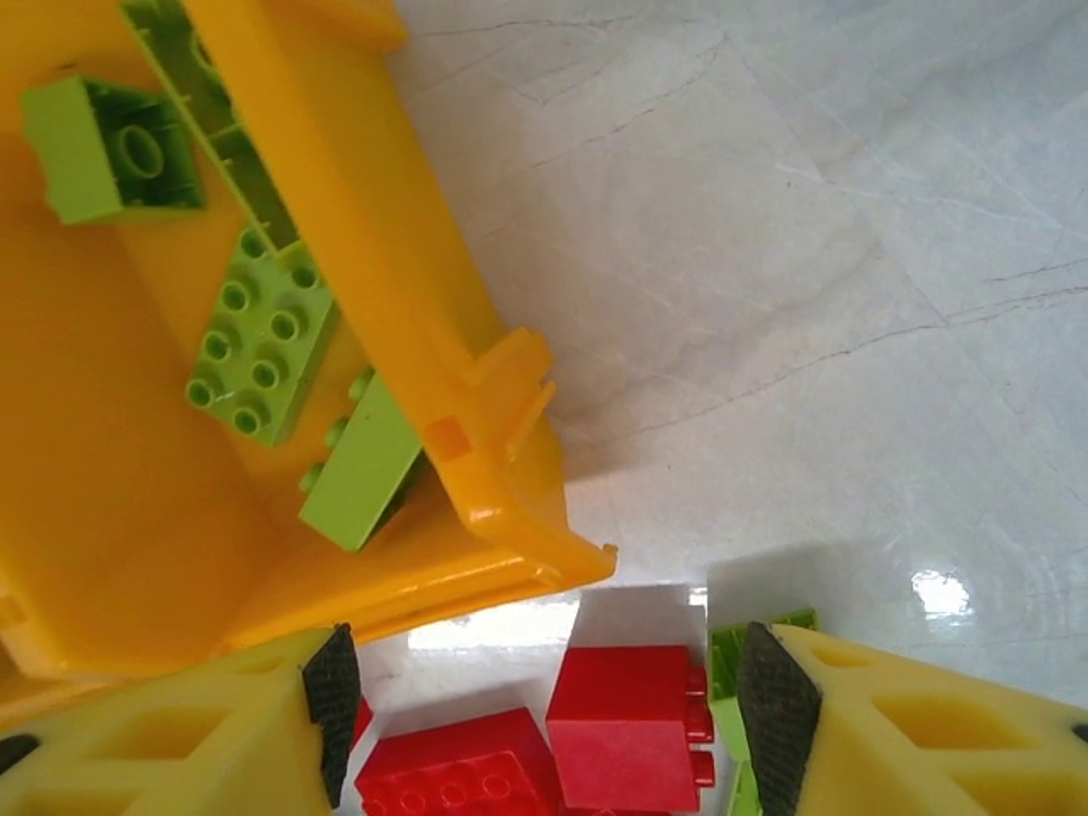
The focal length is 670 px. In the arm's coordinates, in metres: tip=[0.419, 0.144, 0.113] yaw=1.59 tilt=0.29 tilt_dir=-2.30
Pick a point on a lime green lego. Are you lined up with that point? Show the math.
Lime green lego: pixel (111, 145)
Spot straight below the gripper: (620, 442)
Offset right in the image: about -0.124 m
Offset up in the image: about 0.080 m
Image right, in the arm's axes = (cos(yaw), sin(yaw)) = (cos(1.59), sin(1.59)) = (-0.019, 1.000)
Image up, in the arm's axes = (-sin(yaw), cos(yaw)) = (-1.000, -0.019)
Move = offset right * image right + offset up * image up = -0.124 * (-0.019, 1.000) + 0.080 * (-1.000, -0.019) = (-0.078, -0.126) m
New position = tip + move = (0.419, 0.144) + (-0.078, -0.126) = (0.341, 0.018) m
Length of the move = sqrt((-0.078)^2 + (-0.126)^2) = 0.148 m
Lined up (within 0.02 m)? 0.148 >= 0.02, so no
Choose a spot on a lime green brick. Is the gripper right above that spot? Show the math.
Lime green brick: pixel (357, 488)
Spot straight below the gripper: (620, 442)
Offset right in the image: about -0.063 m
Offset up in the image: about -0.005 m
Image right, in the arm's axes = (cos(yaw), sin(yaw)) = (cos(1.59), sin(1.59)) = (-0.019, 1.000)
Image up, in the arm's axes = (-sin(yaw), cos(yaw)) = (-1.000, -0.019)
Move = offset right * image right + offset up * image up = -0.063 * (-0.019, 1.000) + (-0.005) * (-1.000, -0.019) = (0.006, -0.063) m
New position = tip + move = (0.419, 0.144) + (0.006, -0.063) = (0.425, 0.081) m
Length of the move = sqrt(0.006^2 + (-0.063)^2) = 0.063 m
Lined up (within 0.02 m)? 0.063 >= 0.02, so no
